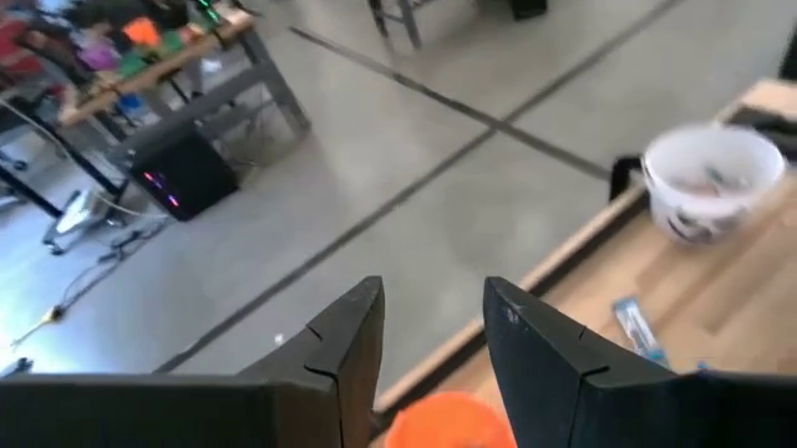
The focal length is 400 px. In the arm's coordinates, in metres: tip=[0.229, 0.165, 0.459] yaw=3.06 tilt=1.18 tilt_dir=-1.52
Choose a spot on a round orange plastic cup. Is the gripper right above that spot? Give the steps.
Round orange plastic cup: pixel (446, 421)
Going straight down, the gripper lands: below the picture
Gap right in the picture ≈ -0.080 m
Gap up in the picture ≈ 0.113 m
Picture right, in the arm's axes = (cos(yaw), sin(yaw)) = (cos(3.06), sin(3.06)) = (-0.997, 0.082)
Picture up, in the arm's axes = (-sin(yaw), cos(yaw)) = (-0.082, -0.997)
Move = gap right · picture right + gap up · picture up = -0.080 · (-0.997, 0.082) + 0.113 · (-0.082, -0.997) = (0.070, -0.119) m
Goal = tip + move = (0.229, 0.165) + (0.070, -0.119) = (0.299, 0.046) m
Distance to move = √(0.070² + (-0.119)²) = 0.138 m
Lined up (within 0.02 m)? 0.138 ≥ 0.02, so no
